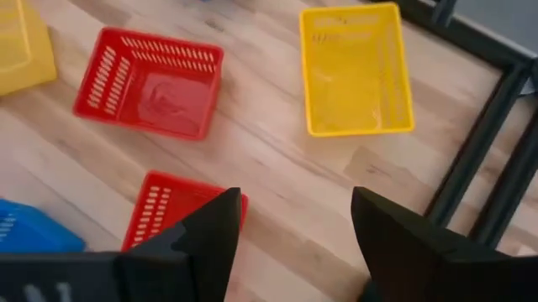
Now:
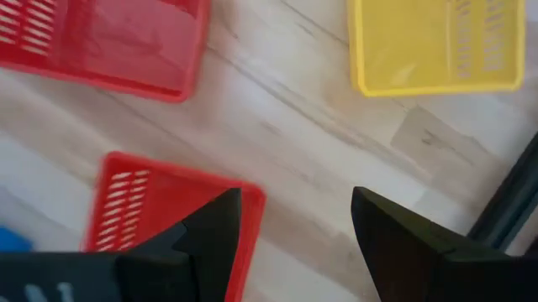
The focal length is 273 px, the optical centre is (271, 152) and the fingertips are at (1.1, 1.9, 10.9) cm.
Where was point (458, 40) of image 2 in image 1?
[382, 101]
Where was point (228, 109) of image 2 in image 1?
[228, 148]
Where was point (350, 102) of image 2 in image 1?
[312, 144]
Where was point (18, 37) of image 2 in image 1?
[101, 103]
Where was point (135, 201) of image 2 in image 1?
[161, 210]
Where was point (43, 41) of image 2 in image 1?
[114, 106]
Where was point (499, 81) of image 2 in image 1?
[403, 126]
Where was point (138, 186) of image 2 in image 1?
[164, 198]
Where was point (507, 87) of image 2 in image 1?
[407, 130]
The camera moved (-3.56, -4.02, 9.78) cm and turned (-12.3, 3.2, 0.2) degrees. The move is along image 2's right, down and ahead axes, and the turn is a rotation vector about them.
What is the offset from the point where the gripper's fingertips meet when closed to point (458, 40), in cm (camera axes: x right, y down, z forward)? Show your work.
Match in image 1: (382, 101)
Lens distortion: small
With the camera's turn undone = (382, 101) rotated by (12.3, -3.2, -0.2) degrees = (371, 38)
Parallax in x = 371 - 458 = -87 px
Pixels from centre = 371 - 271 = 100 px
Depth = (focal length × move right - pixels from centre × move ahead) / parallax = (273 × (-3.56) - 100 × 9.78) / (-87) = (-971.88 - 978) / (-87) = -1949.88 / (-87) = 22.4 cm
Right of the camera ≈ 15.6 cm
Down from the camera ≈ -9.3 cm
From the fingertips = (right, down, depth) - fingertips = (15.6, -9.3, 22.4) - (1.1, 1.9, 10.9) = (14.5, -11.2, 11.5) cm
Between the fingers? no
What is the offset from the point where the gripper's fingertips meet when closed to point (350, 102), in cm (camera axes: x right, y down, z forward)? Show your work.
Match in image 1: (312, 144)
Lens distortion: small
With the camera's turn undone = (312, 144) rotated by (12.3, -3.2, -0.2) degrees = (297, 84)
Parallax in x = 297 - 350 = -53 px
Pixels from centre = 297 - 271 = 26 px
Depth = (focal length × move right - pixels from centre × move ahead) / parallax = (273 × (-3.56) - 26 × 9.78) / (-53) = (-971.88 - 254.28) / (-53) = -1226.16 / (-53) = 23.1 cm
Right of the camera = (x - centre x) × depth / focal length = (350 - 271) × 23.1 / 273 = 6.7 cm
Down from the camera = (y - centre y) × depth / focal length = (102 - 152) × 23.1 / 273 = -4.2 cm
From the fingertips = (right, down, depth) - fingertips = (6.7, -4.2, 23.1) - (1.1, 1.9, 10.9) = (5.6, -6.1, 12.2) cm
Between the fingers? no
